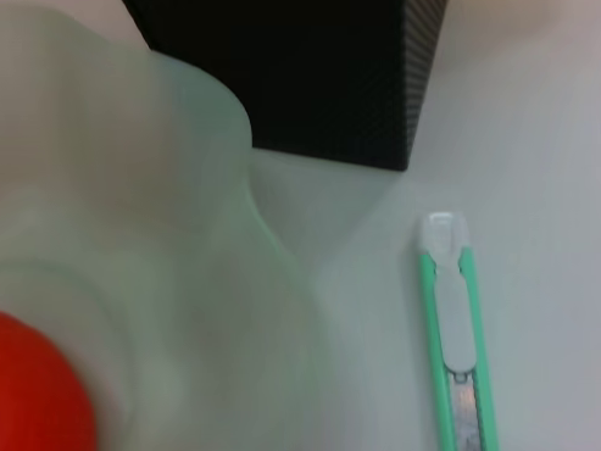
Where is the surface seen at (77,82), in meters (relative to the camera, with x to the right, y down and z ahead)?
(-0.066, -0.042, 0.219)

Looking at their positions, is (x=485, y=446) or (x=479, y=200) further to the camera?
(x=479, y=200)

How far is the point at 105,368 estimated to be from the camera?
230 millimetres

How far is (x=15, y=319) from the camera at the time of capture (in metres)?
0.218

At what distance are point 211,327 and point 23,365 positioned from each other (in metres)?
0.052

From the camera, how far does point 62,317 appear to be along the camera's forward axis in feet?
0.782

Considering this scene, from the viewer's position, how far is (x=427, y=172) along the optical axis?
24.0cm

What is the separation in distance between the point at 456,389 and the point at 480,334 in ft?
0.056

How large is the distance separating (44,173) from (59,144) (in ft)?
0.051

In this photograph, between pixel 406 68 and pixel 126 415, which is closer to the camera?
pixel 406 68

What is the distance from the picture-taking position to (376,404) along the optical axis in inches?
8.52

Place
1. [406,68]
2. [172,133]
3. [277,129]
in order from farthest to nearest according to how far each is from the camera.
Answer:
1. [277,129]
2. [172,133]
3. [406,68]

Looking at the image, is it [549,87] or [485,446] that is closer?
[485,446]

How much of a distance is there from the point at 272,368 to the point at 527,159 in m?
0.111

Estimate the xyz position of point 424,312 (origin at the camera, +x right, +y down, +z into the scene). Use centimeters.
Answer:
(3.7, 2.6, 22.3)

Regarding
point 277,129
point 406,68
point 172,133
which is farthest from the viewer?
point 277,129

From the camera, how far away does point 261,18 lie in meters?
0.178

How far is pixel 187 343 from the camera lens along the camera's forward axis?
0.740ft

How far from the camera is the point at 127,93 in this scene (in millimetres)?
211

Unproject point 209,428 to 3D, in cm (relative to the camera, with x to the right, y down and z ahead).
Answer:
(-2.6, 5.9, 21.3)

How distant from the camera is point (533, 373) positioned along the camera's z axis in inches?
8.39

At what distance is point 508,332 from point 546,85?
0.082 meters

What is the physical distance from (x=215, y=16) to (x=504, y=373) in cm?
12.6
